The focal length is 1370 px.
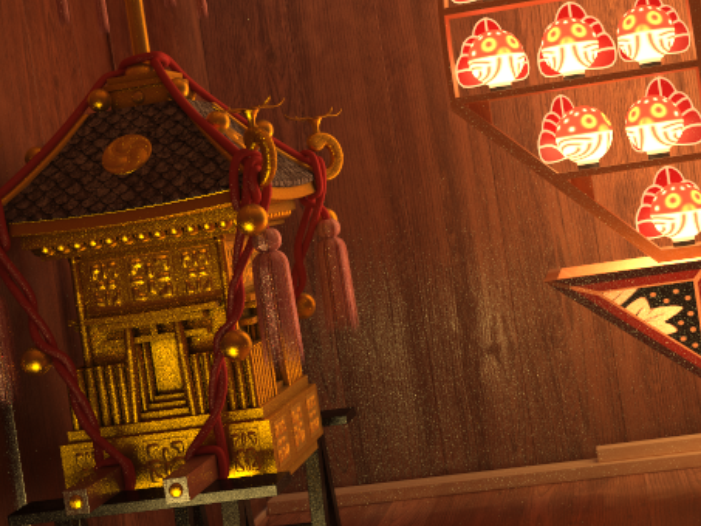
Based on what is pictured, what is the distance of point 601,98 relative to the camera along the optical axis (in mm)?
3871

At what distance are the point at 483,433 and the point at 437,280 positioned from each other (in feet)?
1.53

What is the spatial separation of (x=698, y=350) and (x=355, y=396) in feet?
4.05

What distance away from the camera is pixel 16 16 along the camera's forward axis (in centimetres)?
278

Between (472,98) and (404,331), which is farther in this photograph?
(404,331)

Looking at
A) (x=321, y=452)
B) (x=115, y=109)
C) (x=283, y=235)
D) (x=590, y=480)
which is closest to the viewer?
(x=115, y=109)

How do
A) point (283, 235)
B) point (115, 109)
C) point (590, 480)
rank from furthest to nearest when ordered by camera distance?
point (283, 235)
point (590, 480)
point (115, 109)

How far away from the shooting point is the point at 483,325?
3.98 m

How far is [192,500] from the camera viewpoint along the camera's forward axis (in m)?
2.23

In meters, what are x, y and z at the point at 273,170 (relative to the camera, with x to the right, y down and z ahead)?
(-0.13, -0.15, 2.23)

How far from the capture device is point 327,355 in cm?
408

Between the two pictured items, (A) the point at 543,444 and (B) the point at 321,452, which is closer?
(B) the point at 321,452

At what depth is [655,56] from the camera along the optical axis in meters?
3.25

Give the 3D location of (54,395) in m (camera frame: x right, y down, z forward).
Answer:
(-0.58, 0.26, 2.73)

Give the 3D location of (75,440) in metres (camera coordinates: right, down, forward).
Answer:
(-0.48, 0.31, 2.44)

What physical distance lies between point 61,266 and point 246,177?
2.41 ft

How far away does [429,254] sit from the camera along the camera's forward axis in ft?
13.1

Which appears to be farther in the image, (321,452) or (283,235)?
(283,235)

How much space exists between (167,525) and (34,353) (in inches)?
39.7

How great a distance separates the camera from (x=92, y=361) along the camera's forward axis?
8.09ft

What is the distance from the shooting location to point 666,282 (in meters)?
3.14

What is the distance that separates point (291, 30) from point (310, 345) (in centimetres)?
94

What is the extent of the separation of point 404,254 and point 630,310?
0.99 meters
